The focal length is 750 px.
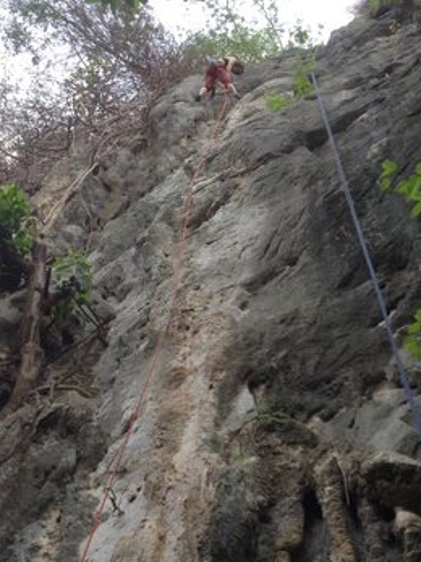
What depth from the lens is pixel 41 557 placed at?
411 cm

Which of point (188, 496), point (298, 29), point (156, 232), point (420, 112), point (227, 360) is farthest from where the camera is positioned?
point (298, 29)

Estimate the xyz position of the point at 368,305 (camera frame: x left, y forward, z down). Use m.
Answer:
(-0.90, 4.30, 0.14)

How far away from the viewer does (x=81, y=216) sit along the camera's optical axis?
846 centimetres

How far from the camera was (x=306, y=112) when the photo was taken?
6.90m

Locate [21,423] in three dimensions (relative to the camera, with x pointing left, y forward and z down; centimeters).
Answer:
(126, 495, 95)

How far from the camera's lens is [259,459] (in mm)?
3466

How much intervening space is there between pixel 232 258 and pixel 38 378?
5.76 ft

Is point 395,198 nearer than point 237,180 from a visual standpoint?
Yes

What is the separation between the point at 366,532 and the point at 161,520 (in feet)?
3.65

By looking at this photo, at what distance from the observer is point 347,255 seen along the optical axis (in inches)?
185

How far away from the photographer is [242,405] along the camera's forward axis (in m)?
4.17

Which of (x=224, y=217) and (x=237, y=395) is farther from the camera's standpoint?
(x=224, y=217)

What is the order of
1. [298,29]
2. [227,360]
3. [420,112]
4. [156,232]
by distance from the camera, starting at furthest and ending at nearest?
1. [298,29]
2. [156,232]
3. [420,112]
4. [227,360]

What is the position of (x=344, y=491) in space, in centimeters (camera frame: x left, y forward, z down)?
(-57, 317, 89)

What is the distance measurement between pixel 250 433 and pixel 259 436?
0.57 feet

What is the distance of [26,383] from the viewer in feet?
18.4

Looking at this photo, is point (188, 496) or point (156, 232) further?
point (156, 232)

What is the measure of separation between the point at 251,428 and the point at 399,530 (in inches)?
41.8

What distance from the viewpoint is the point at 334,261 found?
15.5 ft

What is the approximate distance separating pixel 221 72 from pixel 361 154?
4334 mm

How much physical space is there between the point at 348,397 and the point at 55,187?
6304mm

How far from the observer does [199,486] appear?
3.67 metres
